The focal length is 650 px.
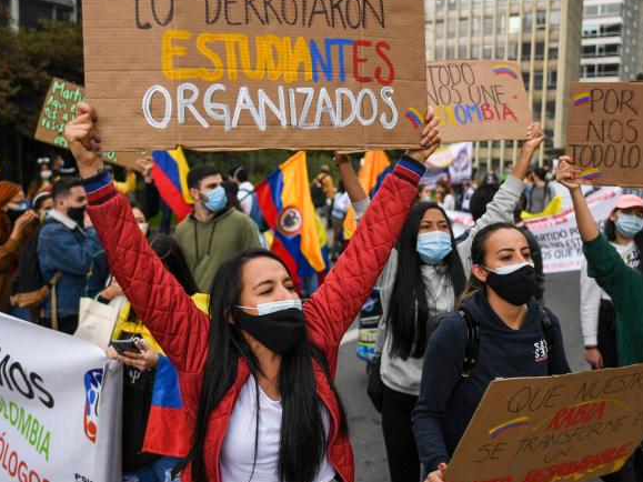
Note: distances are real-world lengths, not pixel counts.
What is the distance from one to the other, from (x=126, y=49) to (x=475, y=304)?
154 centimetres

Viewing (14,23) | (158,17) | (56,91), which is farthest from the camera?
(14,23)

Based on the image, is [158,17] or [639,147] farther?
[639,147]

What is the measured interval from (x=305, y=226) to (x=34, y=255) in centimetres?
333

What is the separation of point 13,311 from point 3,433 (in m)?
1.91

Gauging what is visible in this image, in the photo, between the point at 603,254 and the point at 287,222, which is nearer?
the point at 603,254

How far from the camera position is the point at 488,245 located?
2542mm

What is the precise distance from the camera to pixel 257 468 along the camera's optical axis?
6.37 feet

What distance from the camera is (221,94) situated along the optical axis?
86.1 inches

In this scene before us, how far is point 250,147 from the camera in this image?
2.20 m

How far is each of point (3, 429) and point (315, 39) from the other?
2547 mm

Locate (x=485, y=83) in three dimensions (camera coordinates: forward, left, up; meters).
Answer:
(4.33, -1.11, 1.06)

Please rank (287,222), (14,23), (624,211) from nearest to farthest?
(624,211), (287,222), (14,23)

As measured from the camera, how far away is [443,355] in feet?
7.74

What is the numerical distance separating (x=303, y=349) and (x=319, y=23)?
3.78ft

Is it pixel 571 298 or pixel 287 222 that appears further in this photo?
pixel 571 298

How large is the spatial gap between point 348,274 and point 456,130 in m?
2.20

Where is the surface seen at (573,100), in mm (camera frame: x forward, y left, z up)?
(3275, -1292, 720)

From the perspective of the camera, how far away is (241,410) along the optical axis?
1960 millimetres

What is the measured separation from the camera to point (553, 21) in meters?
76.3

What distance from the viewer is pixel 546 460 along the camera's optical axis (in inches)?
90.7

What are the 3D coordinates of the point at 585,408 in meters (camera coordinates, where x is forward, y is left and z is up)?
(2.24, -0.92, -0.58)

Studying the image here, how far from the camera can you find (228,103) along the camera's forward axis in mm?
2195
